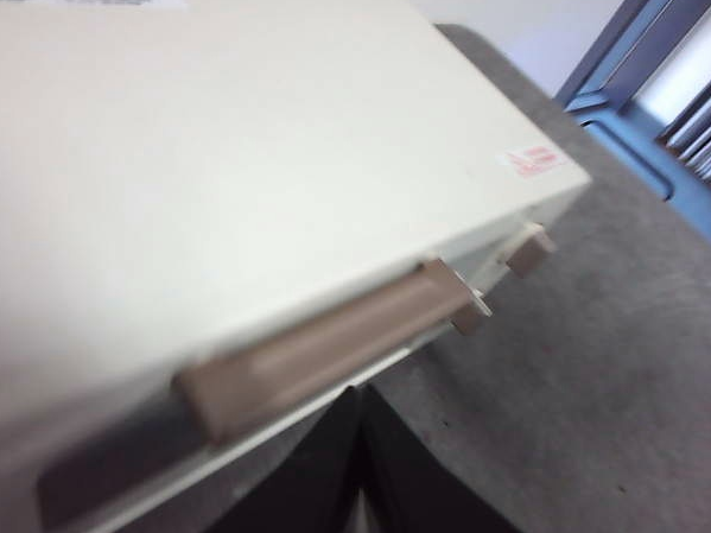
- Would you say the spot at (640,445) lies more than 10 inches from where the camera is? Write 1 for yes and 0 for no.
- 1
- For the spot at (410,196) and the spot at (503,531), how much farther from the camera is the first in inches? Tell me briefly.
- 7.5 inches farther.
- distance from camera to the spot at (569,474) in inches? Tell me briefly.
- 17.7 inches, roughly.
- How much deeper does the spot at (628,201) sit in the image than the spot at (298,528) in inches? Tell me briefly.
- That's about 29.1 inches.
